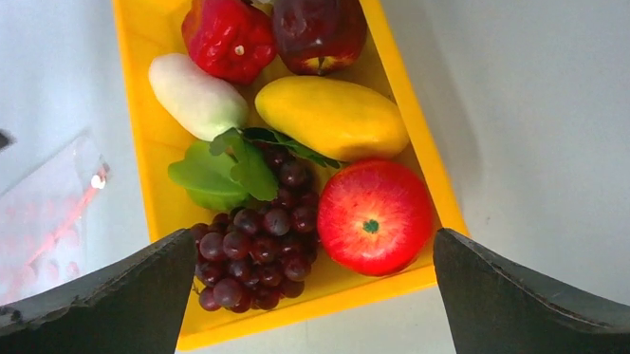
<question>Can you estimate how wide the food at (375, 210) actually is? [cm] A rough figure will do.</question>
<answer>From the image, the width of the food at (375, 210) is estimated at 7 centimetres.</answer>
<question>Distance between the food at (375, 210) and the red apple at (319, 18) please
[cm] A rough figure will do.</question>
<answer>The direct distance between the food at (375, 210) and the red apple at (319, 18) works out to 14 centimetres.</answer>
